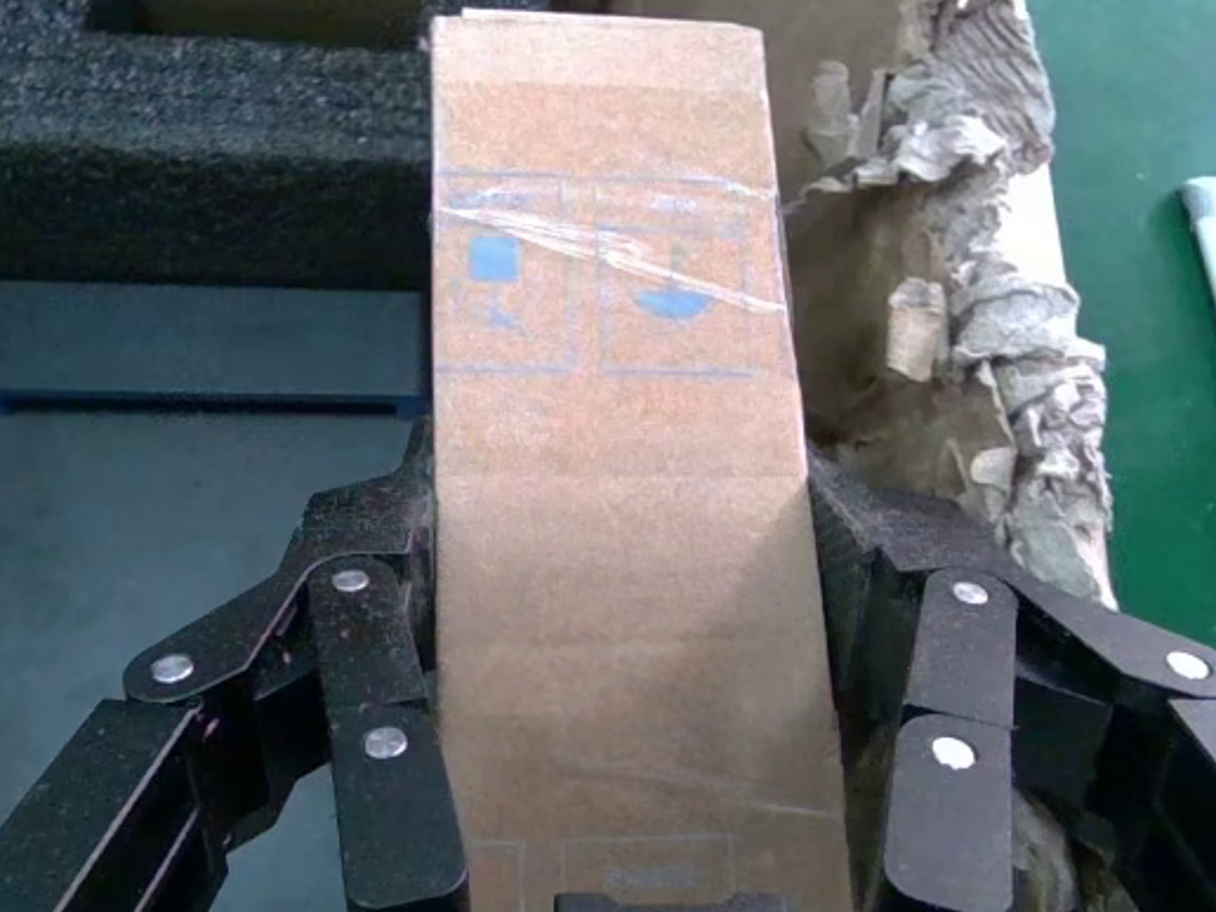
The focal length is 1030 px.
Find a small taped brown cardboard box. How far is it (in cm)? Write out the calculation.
Pixel: (637, 719)
Edges: (437, 478), (803, 454)
Size in the image = sqrt((803 - 437)^2 + (478 - 454)^2) = 367 px
Actual size ≈ 5.1 cm
Distance from the camera = focal length * actual size / size in the image = 1030 * 5.1 / 367 = 14.3 cm
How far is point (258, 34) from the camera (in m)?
0.377
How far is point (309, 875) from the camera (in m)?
0.349
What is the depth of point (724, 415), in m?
0.145
